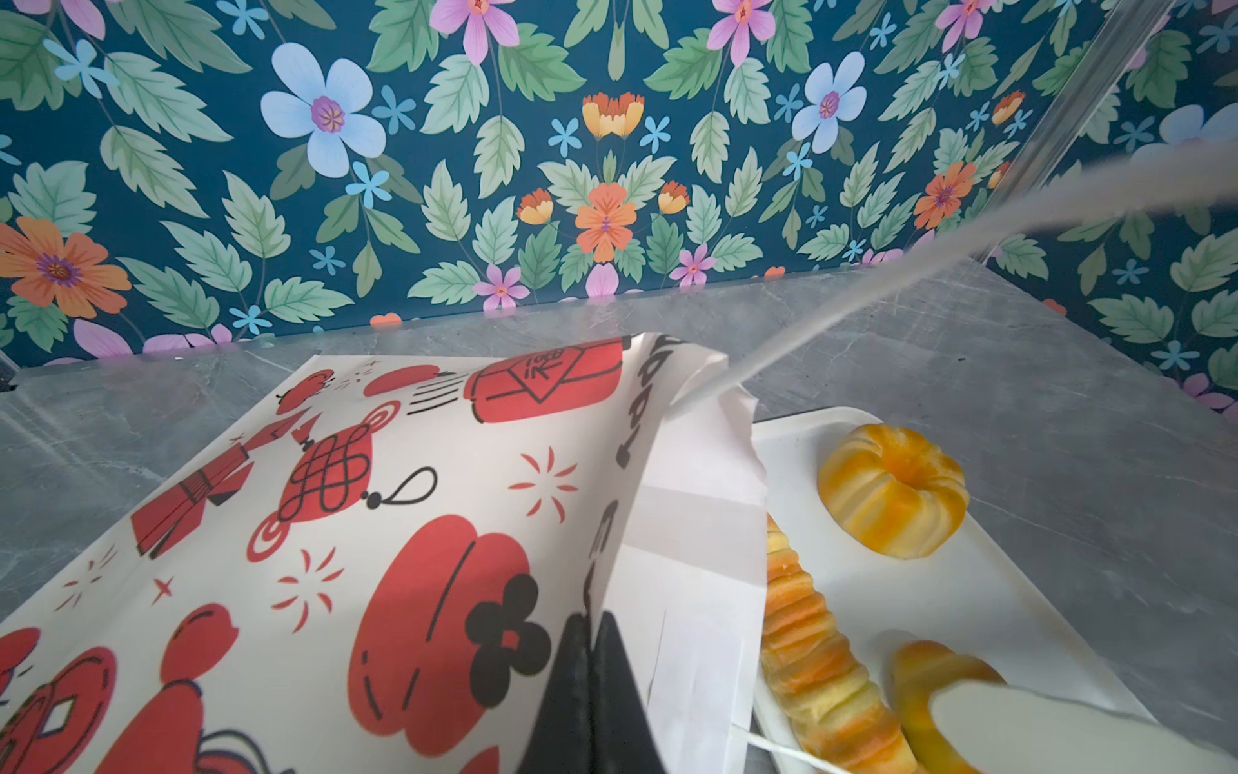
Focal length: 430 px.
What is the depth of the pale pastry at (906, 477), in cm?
31.1
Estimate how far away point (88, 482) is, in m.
0.317
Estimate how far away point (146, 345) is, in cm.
42.9
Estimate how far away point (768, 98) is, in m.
0.449
